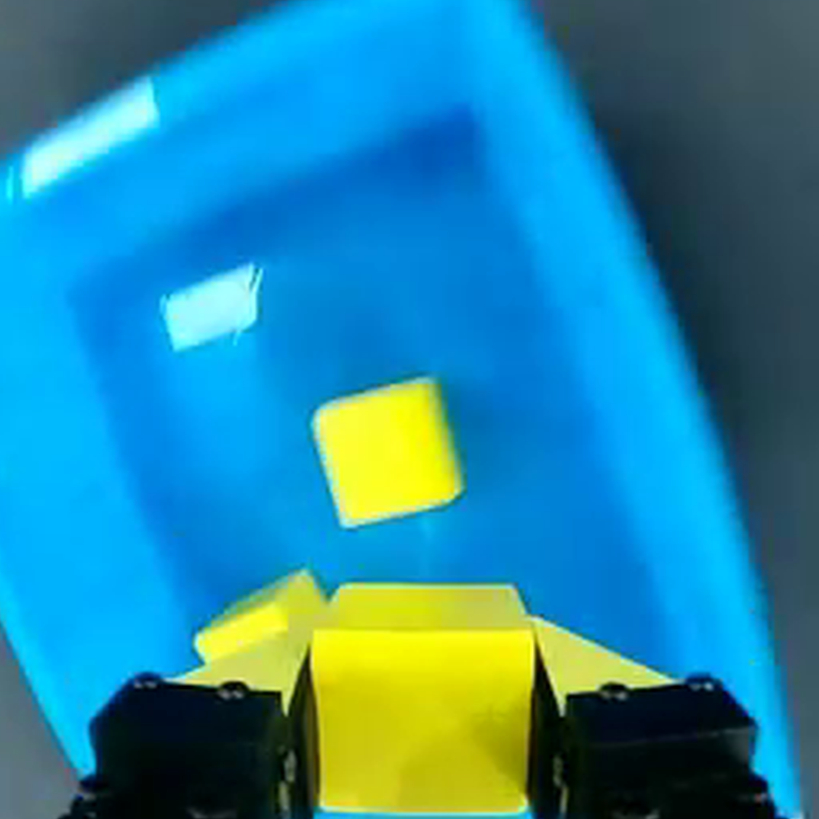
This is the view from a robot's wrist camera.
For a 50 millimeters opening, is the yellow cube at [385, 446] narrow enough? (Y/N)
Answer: Y.
